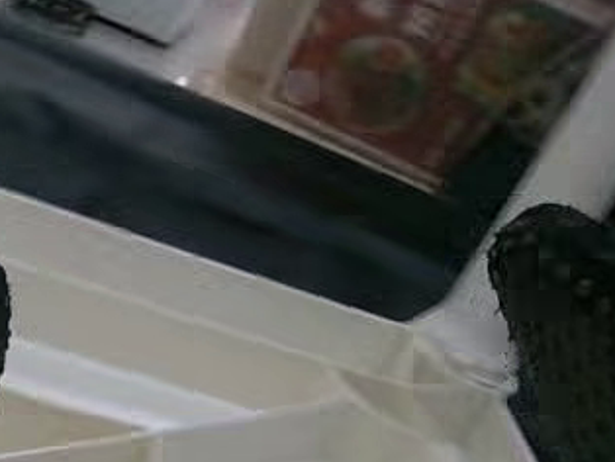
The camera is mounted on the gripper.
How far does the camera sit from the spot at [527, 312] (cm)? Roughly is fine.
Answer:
Around 10 cm.
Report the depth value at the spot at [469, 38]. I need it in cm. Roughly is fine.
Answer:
Estimated at 75 cm.
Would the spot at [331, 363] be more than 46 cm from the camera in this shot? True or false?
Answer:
False
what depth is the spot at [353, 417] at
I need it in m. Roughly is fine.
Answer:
Around 0.31 m.
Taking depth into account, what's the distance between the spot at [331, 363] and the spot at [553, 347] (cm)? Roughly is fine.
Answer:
Straight line: 23 cm.
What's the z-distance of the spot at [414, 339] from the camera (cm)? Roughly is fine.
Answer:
Approximately 35 cm.
